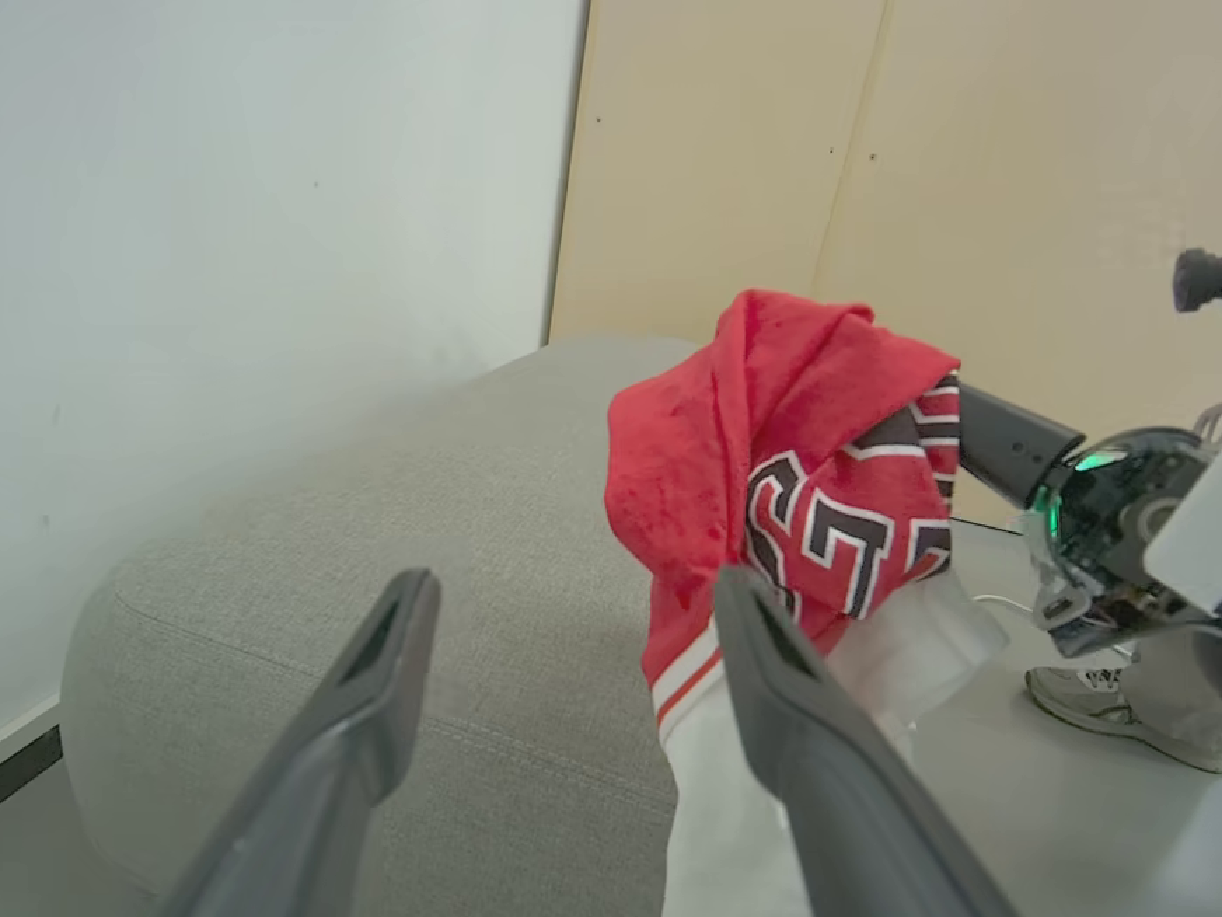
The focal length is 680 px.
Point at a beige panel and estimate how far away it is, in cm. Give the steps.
Position in the image: (725, 156)
Opposite edges: (572, 152), (838, 184)
Size in pixels = √((838 - 572)² + (184 - 152)²) = 268 px
Physical size ≈ 52.2 cm
Distance = focal length × physical size / size in pixels = 680 × 52.2 / 268 = 132.4 cm
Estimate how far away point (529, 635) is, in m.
0.410
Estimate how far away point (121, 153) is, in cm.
58.3
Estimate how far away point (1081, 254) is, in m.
1.216
